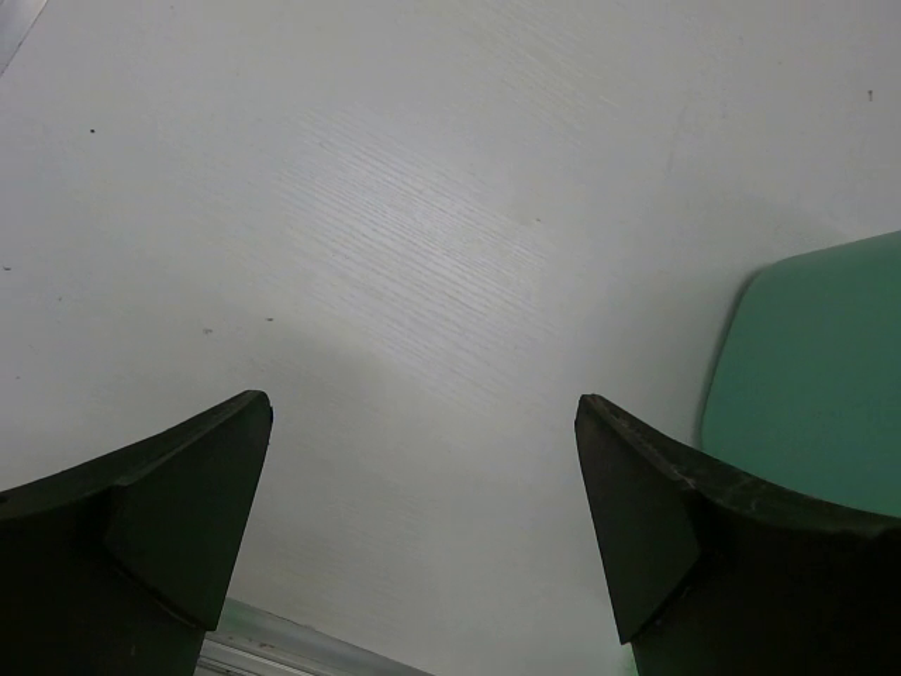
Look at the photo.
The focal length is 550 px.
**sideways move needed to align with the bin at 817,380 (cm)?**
21.4 cm right.

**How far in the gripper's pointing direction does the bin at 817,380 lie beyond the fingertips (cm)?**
About 9.6 cm.

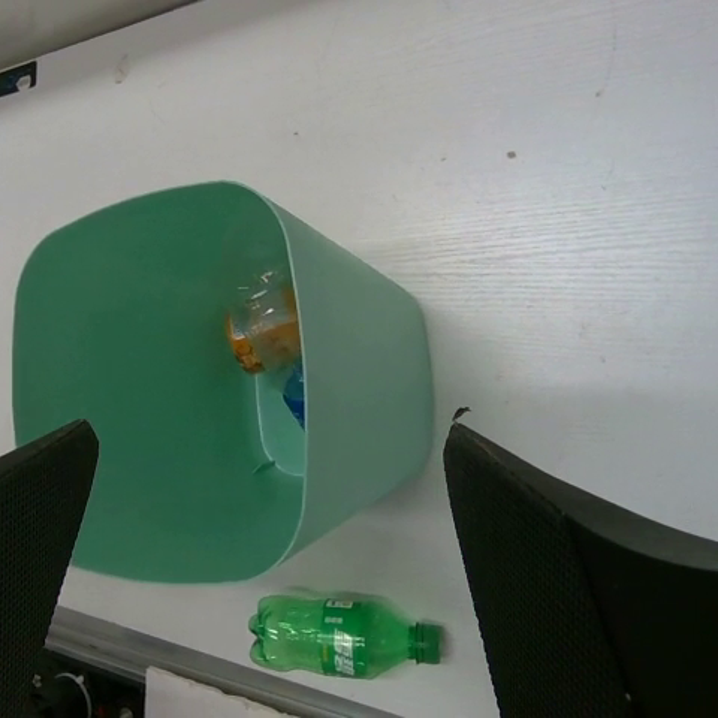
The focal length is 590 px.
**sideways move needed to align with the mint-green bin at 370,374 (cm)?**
4.9 cm right.

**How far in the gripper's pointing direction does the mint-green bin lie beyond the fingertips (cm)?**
About 12.9 cm.

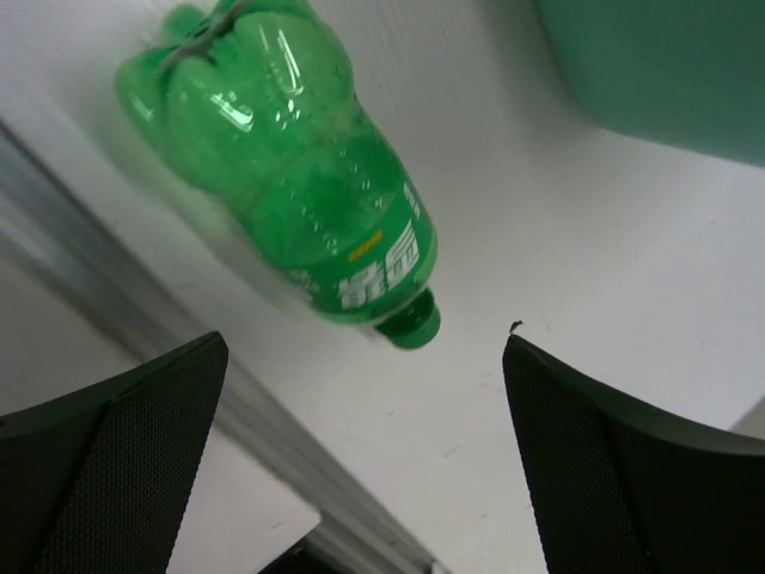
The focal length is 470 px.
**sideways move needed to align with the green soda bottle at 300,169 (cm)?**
1.7 cm left.

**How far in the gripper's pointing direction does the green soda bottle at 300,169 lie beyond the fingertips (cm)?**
About 2.9 cm.

